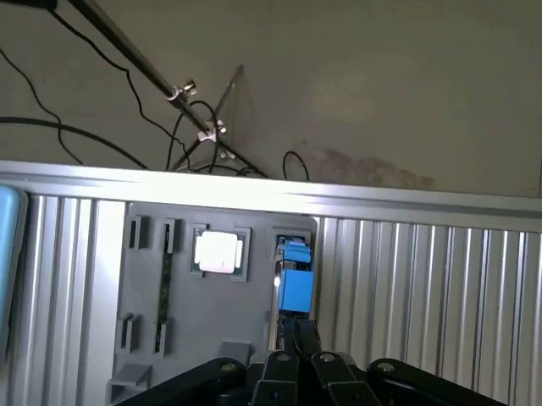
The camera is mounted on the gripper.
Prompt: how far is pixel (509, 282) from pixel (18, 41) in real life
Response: 168.1 cm

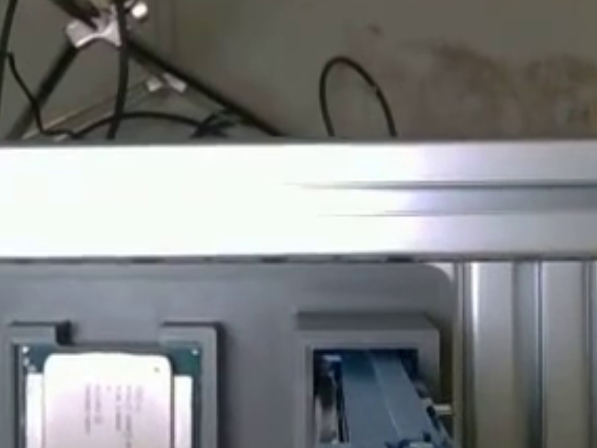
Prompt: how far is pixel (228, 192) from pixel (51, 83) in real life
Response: 59.5 cm

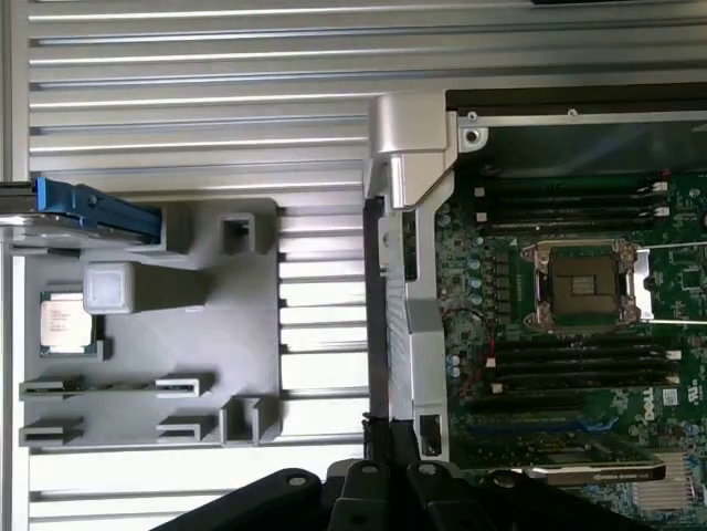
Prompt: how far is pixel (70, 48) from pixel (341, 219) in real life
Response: 29.0 cm

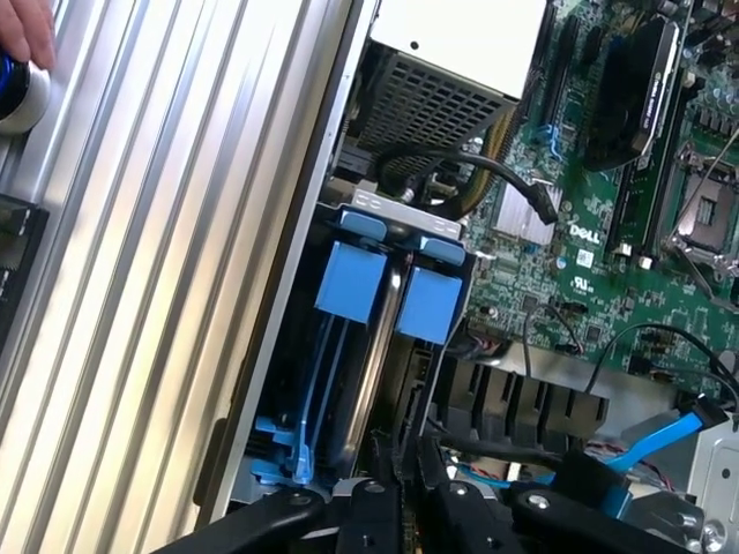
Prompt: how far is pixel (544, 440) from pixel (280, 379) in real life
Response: 15.3 cm

